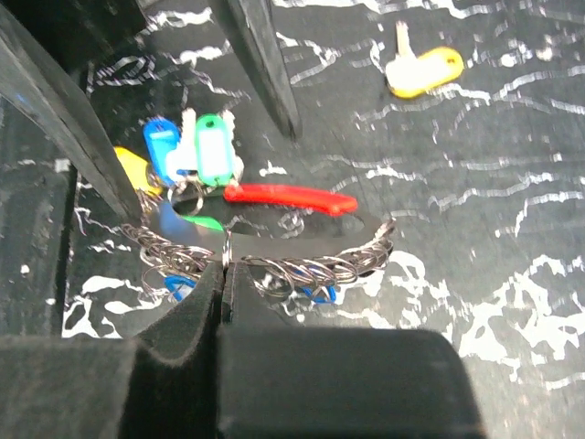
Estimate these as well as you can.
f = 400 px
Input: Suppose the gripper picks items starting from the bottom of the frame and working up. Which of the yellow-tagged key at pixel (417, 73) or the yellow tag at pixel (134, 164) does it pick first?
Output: the yellow tag
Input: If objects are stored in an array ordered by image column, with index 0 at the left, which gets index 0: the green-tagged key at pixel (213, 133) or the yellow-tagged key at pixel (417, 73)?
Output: the green-tagged key
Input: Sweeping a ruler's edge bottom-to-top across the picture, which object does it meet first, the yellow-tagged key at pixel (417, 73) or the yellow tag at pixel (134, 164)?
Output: the yellow tag
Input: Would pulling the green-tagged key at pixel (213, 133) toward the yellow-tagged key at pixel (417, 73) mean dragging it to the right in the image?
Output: yes
